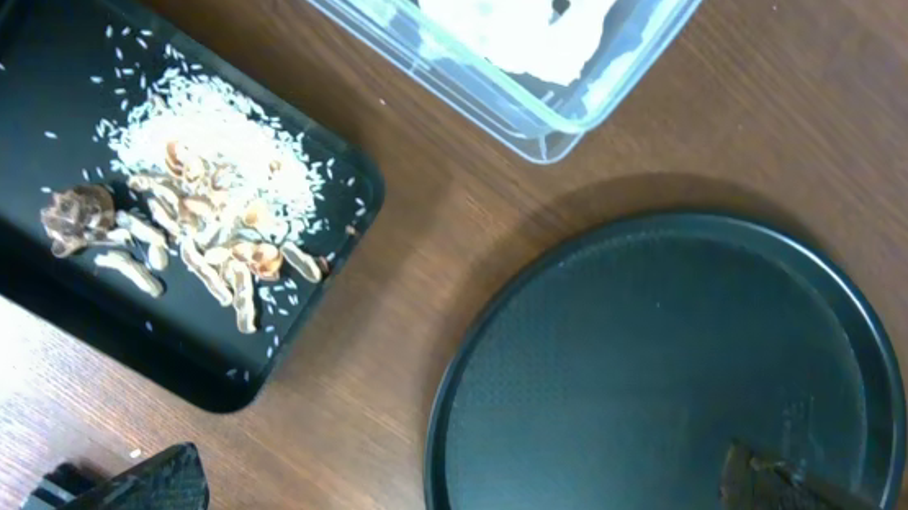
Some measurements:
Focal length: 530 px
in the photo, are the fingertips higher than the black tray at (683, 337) No.
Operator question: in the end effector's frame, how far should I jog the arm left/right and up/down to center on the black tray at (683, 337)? Go 6.3 inches right and 5.4 inches down.
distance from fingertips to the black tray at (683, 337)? That's about 13.3 inches.
